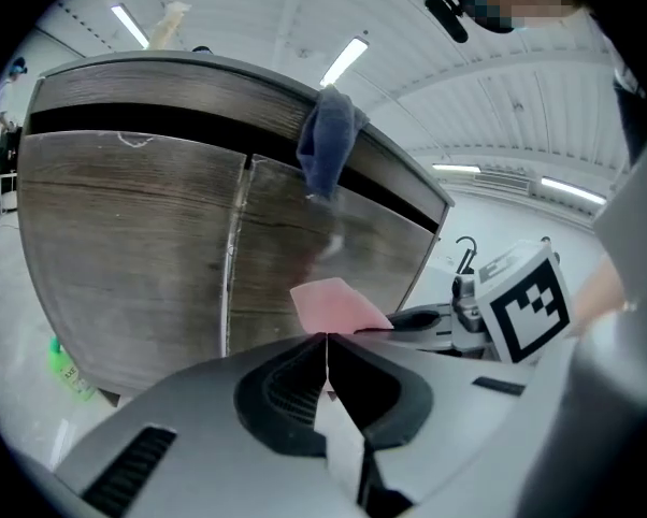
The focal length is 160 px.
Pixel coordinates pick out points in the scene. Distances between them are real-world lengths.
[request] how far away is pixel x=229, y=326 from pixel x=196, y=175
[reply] about 20.2 cm
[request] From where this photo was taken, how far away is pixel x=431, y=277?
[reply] about 76.2 cm
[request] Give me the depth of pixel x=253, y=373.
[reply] about 5.6 cm
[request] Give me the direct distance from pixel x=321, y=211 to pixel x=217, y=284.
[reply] about 16.0 cm
